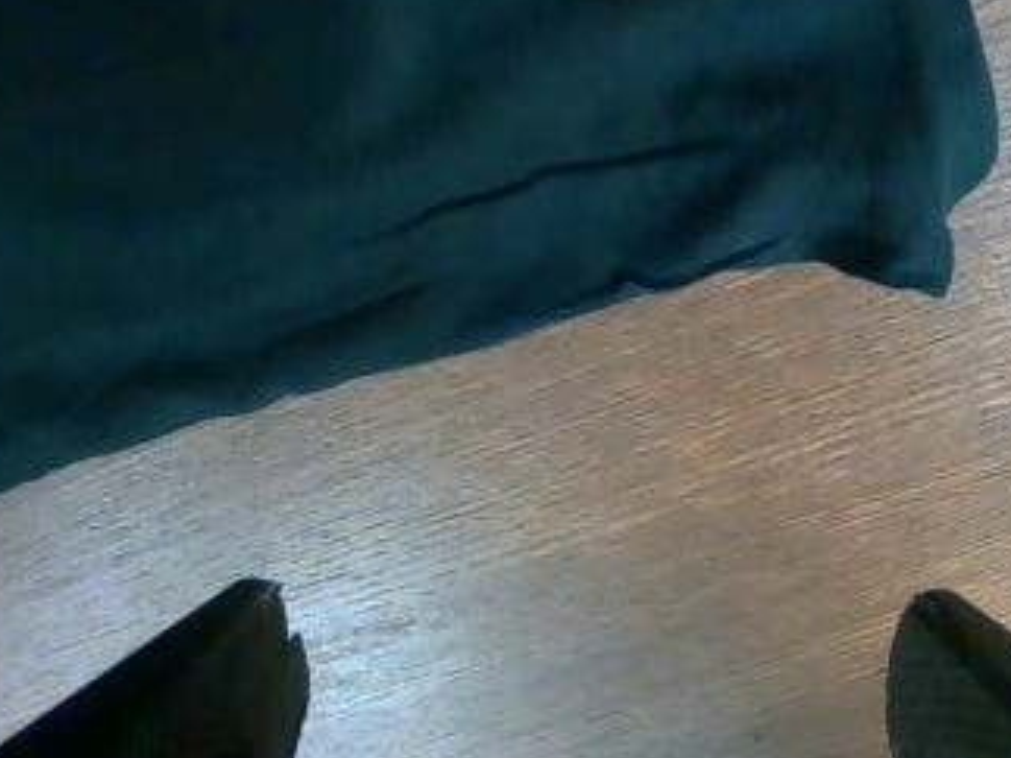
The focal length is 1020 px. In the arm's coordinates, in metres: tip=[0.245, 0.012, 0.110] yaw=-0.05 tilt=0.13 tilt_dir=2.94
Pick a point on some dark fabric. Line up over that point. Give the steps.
Dark fabric: at (217, 48)
Going straight down, the gripper lands at: (671, 213)
Offset right in the picture ≈ -0.092 m
Offset up in the picture ≈ 0.028 m
Picture right, in the arm's axes = (cos(yaw), sin(yaw)) = (cos(-0.05), sin(-0.05)) = (0.999, -0.050)
Picture up, in the arm's axes = (-sin(yaw), cos(yaw)) = (0.050, 0.999)
Move = offset right × picture right + offset up × picture up = -0.092 × (0.999, -0.050) + 0.028 × (0.050, 0.999) = (-0.091, 0.033) m
Target = tip + move = (0.245, 0.012) + (-0.091, 0.033) = (0.154, 0.045) m
Length of the move = √((-0.091)² + 0.033²) = 0.097 m
Lined up before moving (within 0.02 m)? 0.097 ≥ 0.02, so no
